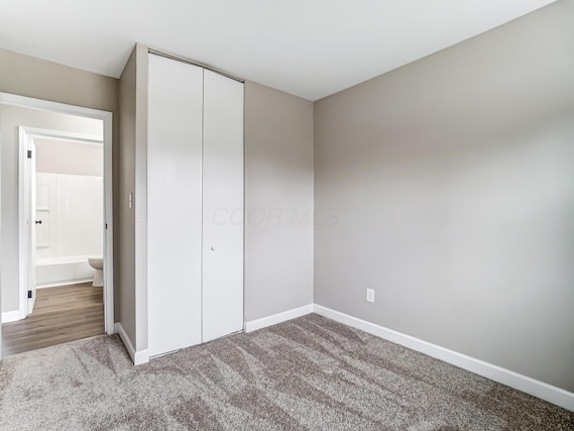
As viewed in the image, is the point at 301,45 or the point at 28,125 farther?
the point at 28,125

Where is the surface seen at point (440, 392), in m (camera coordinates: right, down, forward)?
(0.99, 1.15, 1.96)

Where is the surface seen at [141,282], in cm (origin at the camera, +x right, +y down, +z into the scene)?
(-112, 51, 223)

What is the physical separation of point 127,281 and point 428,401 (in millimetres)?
2389

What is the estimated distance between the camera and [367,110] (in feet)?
9.47

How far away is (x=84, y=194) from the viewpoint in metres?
5.09

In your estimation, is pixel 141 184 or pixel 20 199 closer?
pixel 141 184

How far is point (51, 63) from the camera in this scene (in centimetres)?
242

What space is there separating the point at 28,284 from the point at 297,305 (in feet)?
9.94

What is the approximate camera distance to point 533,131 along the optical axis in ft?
6.37

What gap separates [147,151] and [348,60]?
181 centimetres

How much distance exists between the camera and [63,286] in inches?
172

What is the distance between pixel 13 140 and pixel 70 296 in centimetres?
210

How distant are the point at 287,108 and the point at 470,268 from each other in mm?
2277

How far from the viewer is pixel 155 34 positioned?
6.85 feet

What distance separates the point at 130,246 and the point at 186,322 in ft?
2.57

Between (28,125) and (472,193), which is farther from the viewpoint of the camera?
(28,125)

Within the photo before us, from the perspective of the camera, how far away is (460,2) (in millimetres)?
1814

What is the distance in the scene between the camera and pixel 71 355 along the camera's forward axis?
7.52 feet

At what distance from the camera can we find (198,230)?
253cm

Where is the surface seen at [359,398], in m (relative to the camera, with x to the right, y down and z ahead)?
(0.45, 1.15, 1.87)
